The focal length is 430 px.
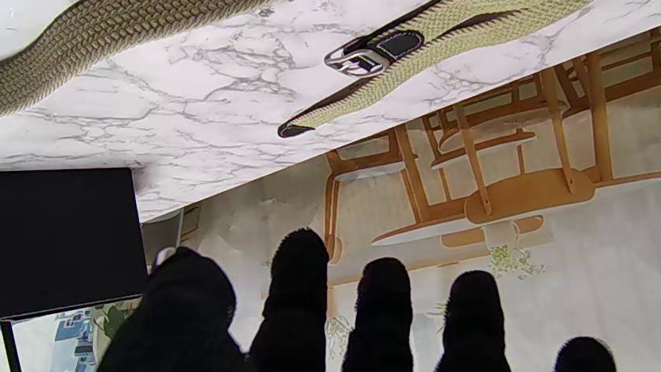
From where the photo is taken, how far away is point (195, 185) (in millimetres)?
655

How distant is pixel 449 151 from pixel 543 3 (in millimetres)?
389

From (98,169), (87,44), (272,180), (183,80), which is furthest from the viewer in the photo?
(272,180)

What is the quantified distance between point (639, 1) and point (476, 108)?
323 millimetres

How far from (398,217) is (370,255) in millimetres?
77

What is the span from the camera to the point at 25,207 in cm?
47.0

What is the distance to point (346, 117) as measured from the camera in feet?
1.60

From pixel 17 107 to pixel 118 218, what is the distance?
214mm

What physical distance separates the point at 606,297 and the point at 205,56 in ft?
1.82

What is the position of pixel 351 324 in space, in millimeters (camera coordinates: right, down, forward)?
(34, 219, 665)

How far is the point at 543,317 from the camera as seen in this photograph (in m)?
0.56

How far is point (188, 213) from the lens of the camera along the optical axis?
934 millimetres

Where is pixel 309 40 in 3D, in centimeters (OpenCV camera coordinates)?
(-1.4, -10.2, 32.7)

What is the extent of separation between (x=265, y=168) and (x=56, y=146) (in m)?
0.25

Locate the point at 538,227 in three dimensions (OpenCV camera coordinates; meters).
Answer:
(0.298, 0.059, 0.596)

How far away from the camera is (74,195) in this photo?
494 mm

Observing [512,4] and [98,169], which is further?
[98,169]

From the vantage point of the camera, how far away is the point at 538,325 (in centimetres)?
56.2

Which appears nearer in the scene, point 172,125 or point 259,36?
point 259,36

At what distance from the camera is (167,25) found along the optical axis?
0.26 meters

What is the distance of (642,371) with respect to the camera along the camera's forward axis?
49.6 centimetres

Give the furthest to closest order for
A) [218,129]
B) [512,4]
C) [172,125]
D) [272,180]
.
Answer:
[272,180] > [218,129] > [172,125] > [512,4]

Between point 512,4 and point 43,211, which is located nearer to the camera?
point 512,4
